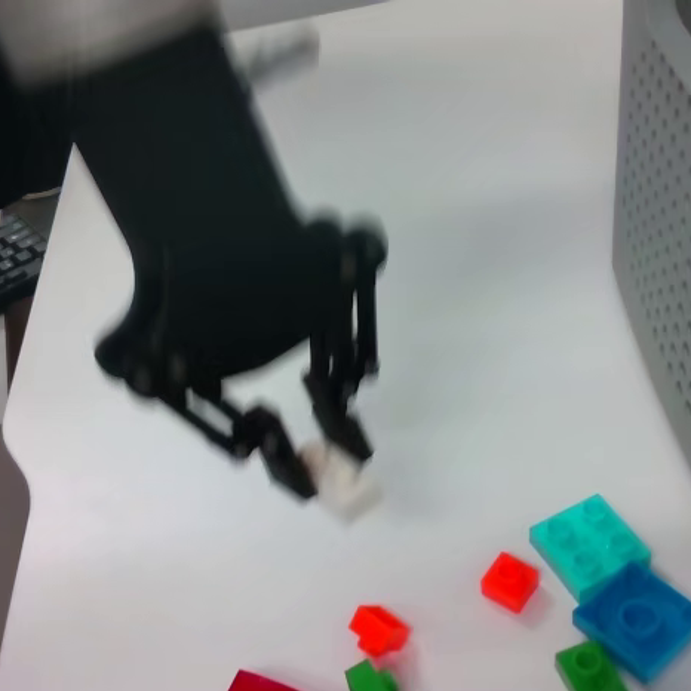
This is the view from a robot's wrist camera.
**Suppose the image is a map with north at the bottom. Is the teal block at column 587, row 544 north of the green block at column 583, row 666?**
No

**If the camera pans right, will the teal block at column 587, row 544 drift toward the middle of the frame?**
Yes

